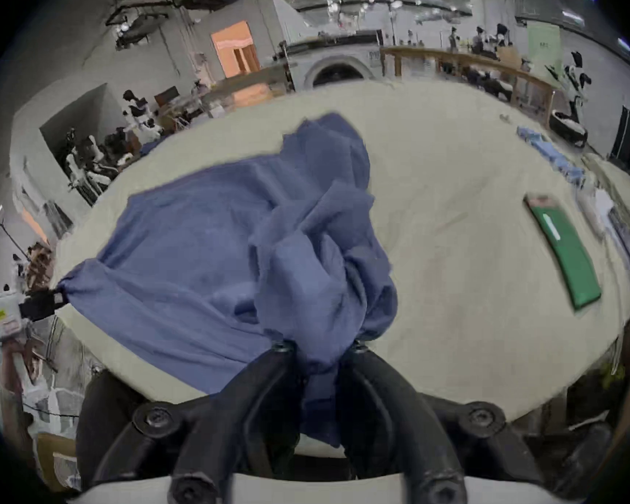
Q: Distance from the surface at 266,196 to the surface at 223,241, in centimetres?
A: Approximately 6.7 cm.
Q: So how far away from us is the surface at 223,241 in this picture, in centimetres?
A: Approximately 20.4 cm.
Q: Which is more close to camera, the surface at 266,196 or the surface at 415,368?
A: The surface at 415,368.
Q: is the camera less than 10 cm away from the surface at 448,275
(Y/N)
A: N.
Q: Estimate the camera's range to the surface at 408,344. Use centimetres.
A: Approximately 13.6 cm.
